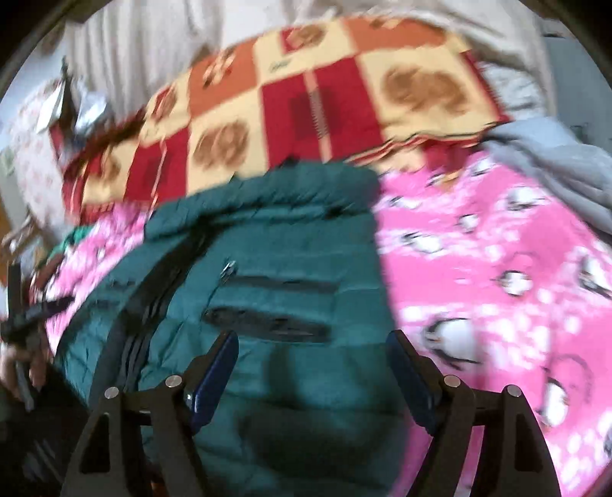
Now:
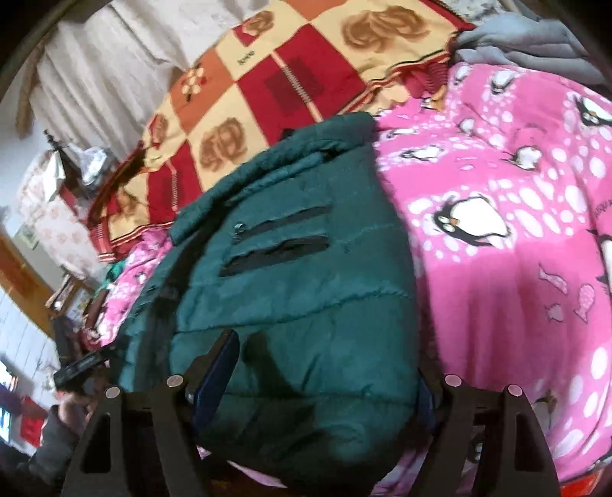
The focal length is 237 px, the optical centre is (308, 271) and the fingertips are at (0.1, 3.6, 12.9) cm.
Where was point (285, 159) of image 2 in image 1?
[289, 200]
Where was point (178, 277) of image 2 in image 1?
[151, 292]
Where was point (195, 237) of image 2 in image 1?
[174, 249]
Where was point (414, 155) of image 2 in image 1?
[412, 241]
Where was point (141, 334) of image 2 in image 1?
[102, 343]
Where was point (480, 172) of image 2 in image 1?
[472, 291]
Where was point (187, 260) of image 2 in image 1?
[164, 276]
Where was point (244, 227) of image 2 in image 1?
[235, 268]
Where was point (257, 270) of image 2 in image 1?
[249, 335]
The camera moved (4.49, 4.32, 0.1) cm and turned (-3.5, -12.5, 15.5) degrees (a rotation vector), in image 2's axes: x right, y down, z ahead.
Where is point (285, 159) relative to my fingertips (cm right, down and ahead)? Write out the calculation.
Same point in image 1: (289, 200)
Lens distortion: small
With the camera's turn undone = (289, 200) rotated by (3.5, 12.5, -15.5) degrees = (320, 185)
Parallax in x = 320 - 285 = 35 px
Pixels from centre = 320 - 308 = 12 px
Depth = (focal length * move right - pixels from centre * move ahead) / parallax = (237 * 4.49 - 12 * 0.1) / 35 = (1064.13 - 1.2) / 35 = 1062.93 / 35 = 30.4 cm
Right of the camera: about -3.3 cm
Down from the camera: about -15.6 cm
From the fingertips = (right, down, depth) - fingertips = (-3.3, -15.6, 30.4) - (0.1, 3.6, 12.9) = (-3.4, -19.2, 17.5) cm
Would the fingertips close on that exact spot? no
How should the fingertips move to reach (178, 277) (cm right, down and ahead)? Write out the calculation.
Same point in image 1: (151, 292)
Lens distortion: too large to triangulate
Estimated depth: about 25.6 cm
Right of the camera: about -15.8 cm
Down from the camera: about 0.8 cm
From the fingertips = (right, down, depth) - fingertips = (-15.8, 0.8, 25.6) - (0.1, 3.6, 12.9) = (-15.9, -2.8, 12.7) cm
Would the fingertips close on that exact spot? no
